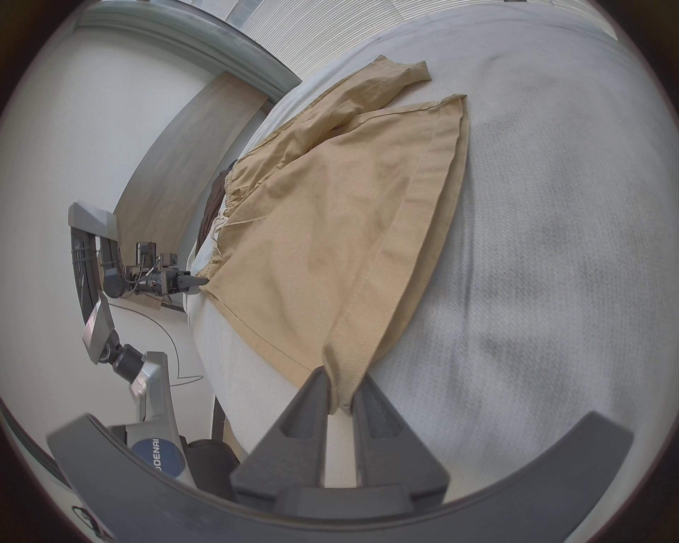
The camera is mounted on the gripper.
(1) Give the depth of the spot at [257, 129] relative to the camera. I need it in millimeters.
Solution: 873 mm.
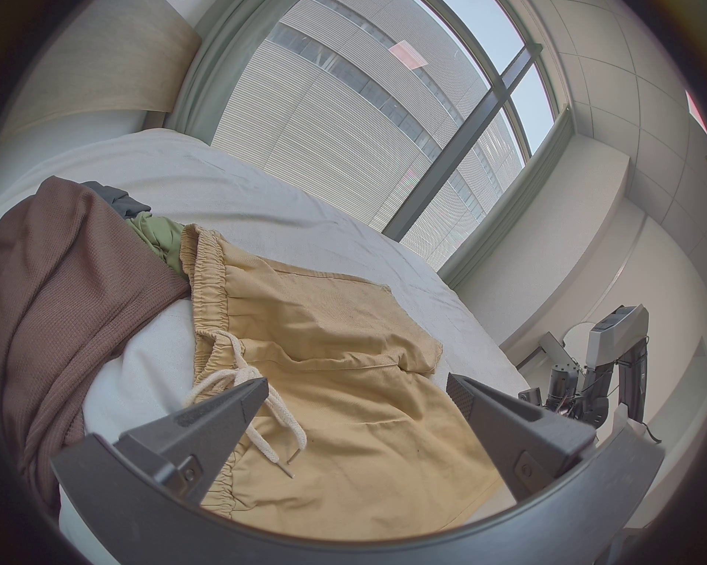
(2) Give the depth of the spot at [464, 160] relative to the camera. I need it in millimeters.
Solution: 1183 mm.
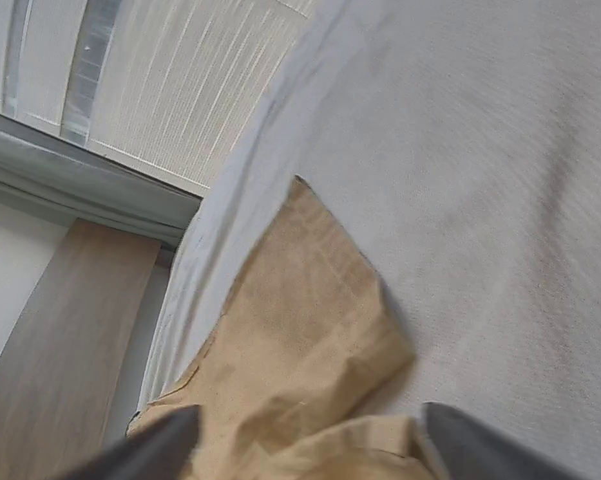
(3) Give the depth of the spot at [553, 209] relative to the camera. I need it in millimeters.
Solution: 96 mm.
